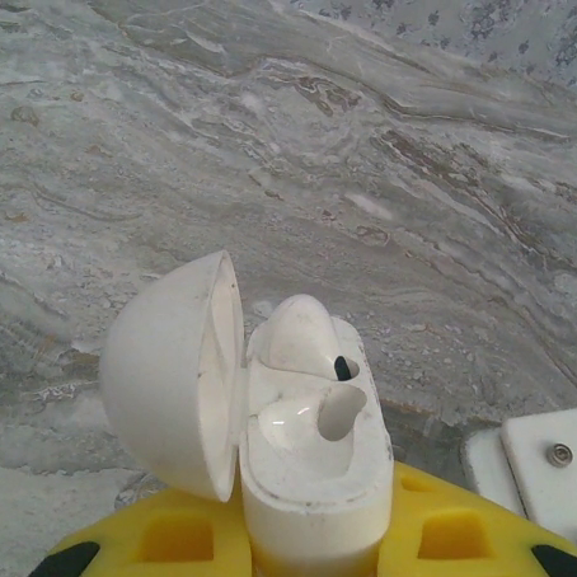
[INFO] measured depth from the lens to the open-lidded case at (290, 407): 3 inches.
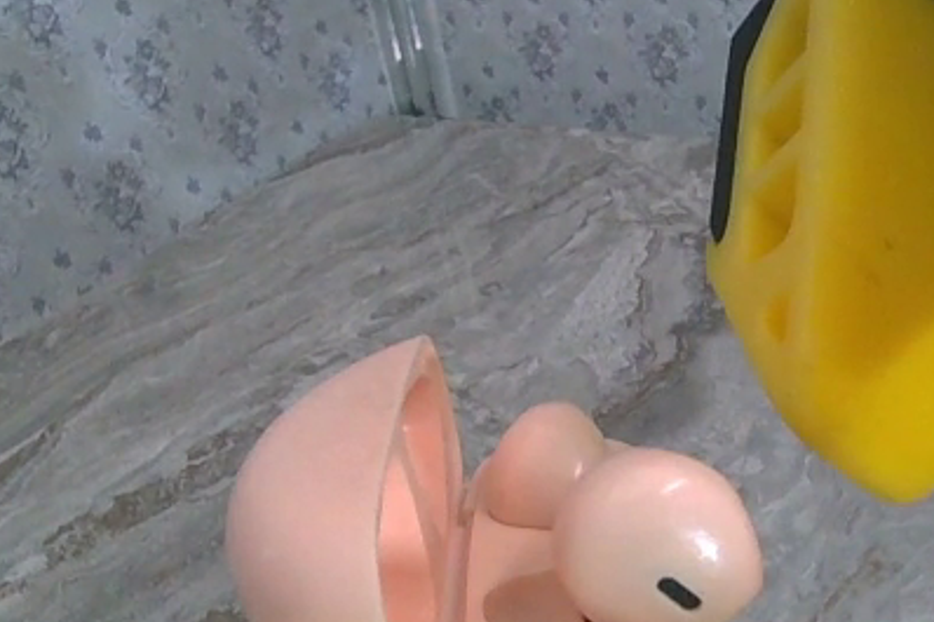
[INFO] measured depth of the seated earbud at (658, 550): 3 inches.
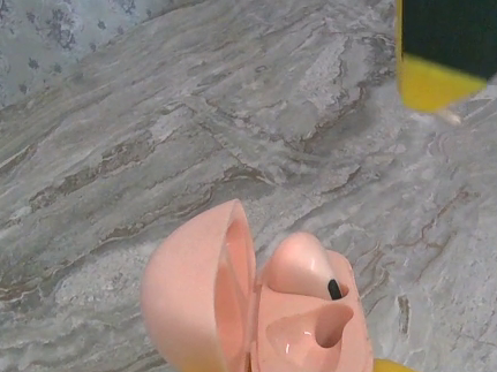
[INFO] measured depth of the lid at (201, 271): 3 inches.
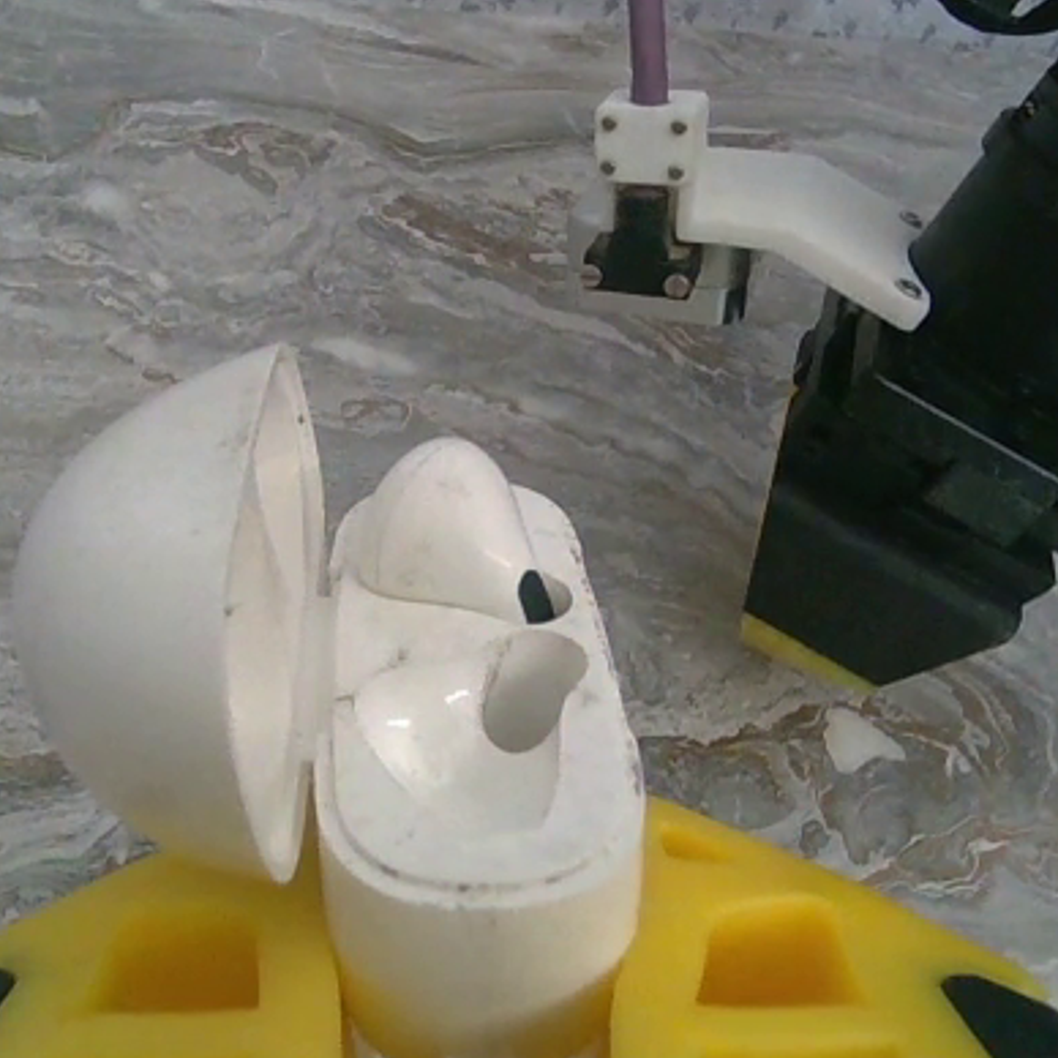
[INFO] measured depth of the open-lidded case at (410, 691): 3 inches.
